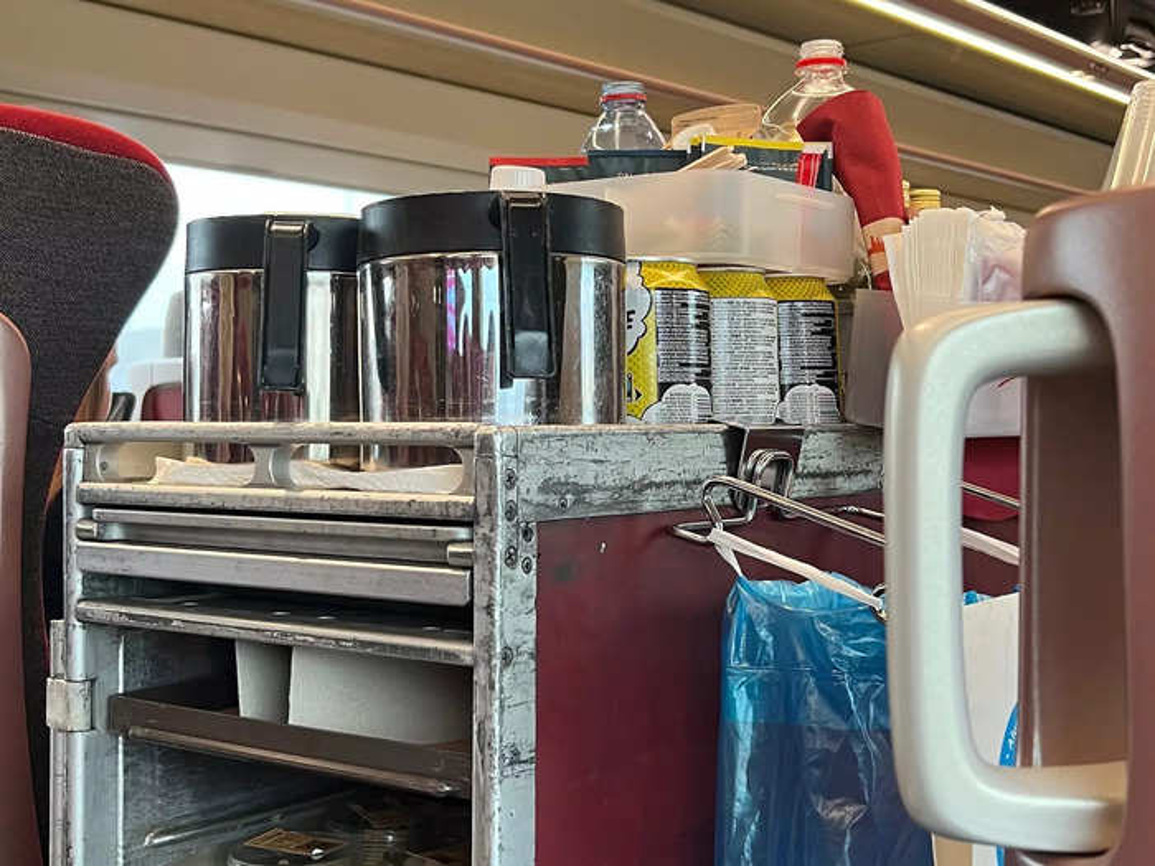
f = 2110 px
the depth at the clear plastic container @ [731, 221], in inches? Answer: The range from the camera to the clear plastic container @ [731, 221] is 61.1 in.
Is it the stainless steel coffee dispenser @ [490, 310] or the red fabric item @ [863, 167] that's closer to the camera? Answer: Between the red fabric item @ [863, 167] and the stainless steel coffee dispenser @ [490, 310], the nearer to the camera turns out to be the stainless steel coffee dispenser.
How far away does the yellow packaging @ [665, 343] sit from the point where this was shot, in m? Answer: The estimated depth of the yellow packaging @ [665, 343] from the camera is 1.518 m.
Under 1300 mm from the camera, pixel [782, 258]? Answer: No
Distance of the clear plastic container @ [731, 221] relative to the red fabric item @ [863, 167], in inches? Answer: As the crow flies, the red fabric item @ [863, 167] to the clear plastic container @ [731, 221] is 8.7 in.
